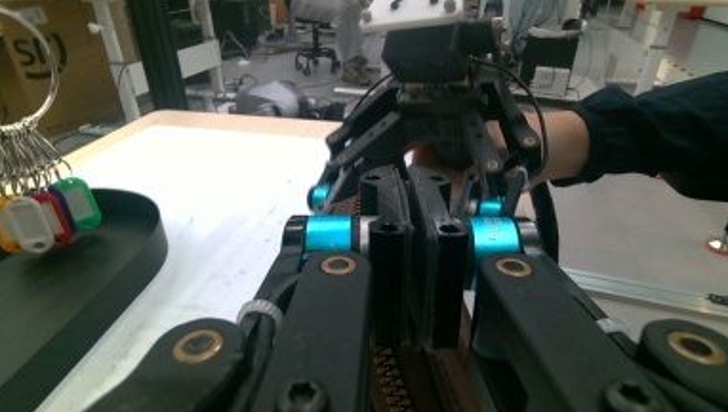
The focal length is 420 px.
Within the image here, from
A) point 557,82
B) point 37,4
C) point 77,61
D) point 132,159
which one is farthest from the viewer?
point 557,82

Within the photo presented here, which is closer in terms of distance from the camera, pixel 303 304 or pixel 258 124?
pixel 303 304

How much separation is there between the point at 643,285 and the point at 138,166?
1482 mm

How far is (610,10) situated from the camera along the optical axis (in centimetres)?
330.1

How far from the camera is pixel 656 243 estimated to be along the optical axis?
5.020 feet

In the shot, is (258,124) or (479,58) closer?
(479,58)

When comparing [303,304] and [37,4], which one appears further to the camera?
[37,4]

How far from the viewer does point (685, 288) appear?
52.34 inches

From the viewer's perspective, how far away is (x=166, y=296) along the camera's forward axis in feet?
0.99

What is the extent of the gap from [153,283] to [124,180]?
0.632 ft

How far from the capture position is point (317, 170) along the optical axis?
0.47 metres

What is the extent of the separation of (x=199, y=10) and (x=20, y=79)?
102.4 cm

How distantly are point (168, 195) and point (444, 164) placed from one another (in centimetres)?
30.6

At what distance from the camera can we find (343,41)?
9.989ft

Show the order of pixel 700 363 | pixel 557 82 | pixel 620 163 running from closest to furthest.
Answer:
1. pixel 700 363
2. pixel 620 163
3. pixel 557 82

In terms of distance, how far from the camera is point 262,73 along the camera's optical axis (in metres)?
3.19

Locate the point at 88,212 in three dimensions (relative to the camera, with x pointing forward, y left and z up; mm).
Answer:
(340, 227, -5)

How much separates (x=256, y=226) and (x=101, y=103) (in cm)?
248.9

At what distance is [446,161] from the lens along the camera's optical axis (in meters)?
0.24

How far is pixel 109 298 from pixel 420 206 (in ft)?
0.85

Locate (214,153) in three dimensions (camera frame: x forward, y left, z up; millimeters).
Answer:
(511, 185, 65)

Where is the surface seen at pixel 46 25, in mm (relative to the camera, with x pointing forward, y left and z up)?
(2028, 1575, 894)

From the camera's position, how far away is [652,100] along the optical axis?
0.31 metres
